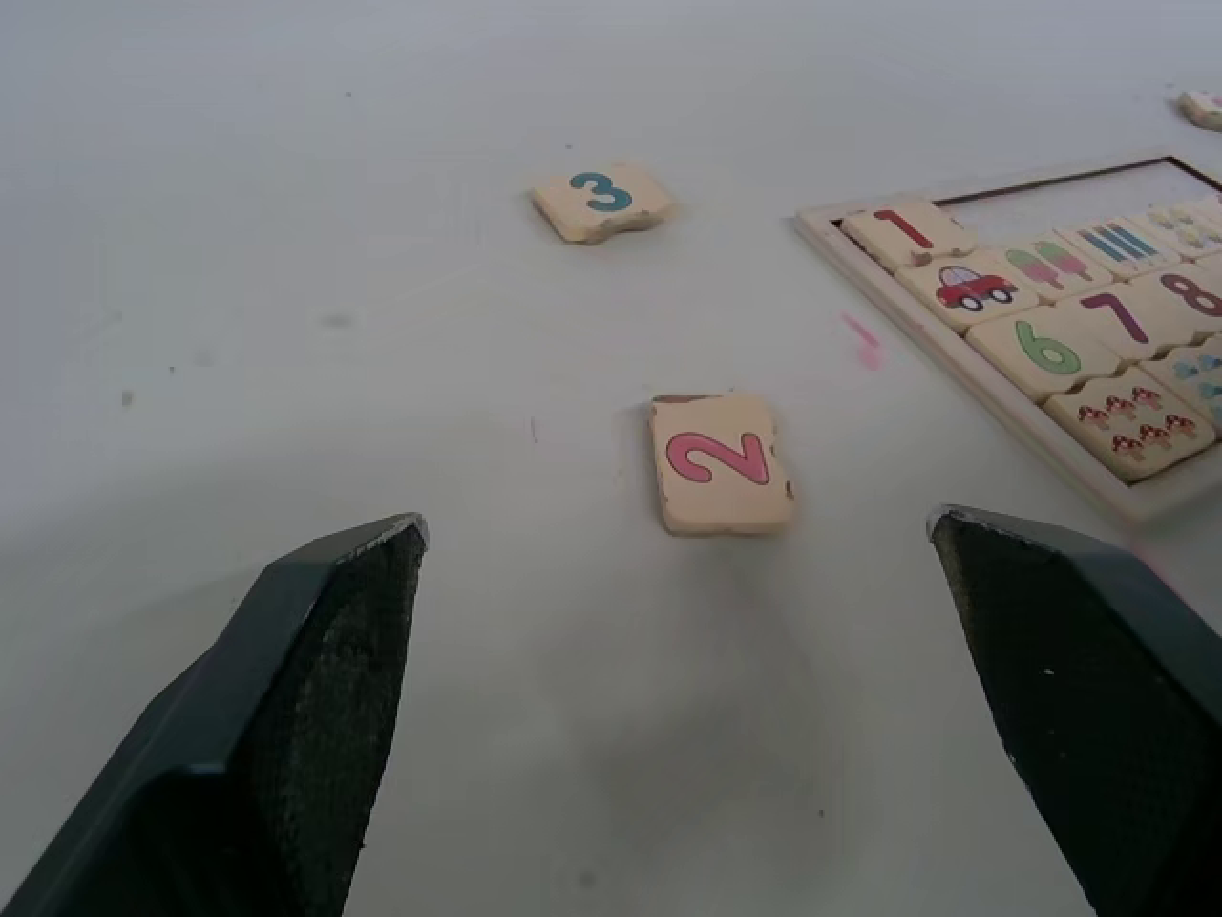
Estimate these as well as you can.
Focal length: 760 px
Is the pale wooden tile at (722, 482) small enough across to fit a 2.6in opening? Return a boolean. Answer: True
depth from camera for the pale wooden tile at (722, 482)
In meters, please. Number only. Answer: 0.15
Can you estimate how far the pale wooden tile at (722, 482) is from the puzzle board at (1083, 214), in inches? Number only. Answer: 8
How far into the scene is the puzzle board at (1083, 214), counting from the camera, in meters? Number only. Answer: 0.26
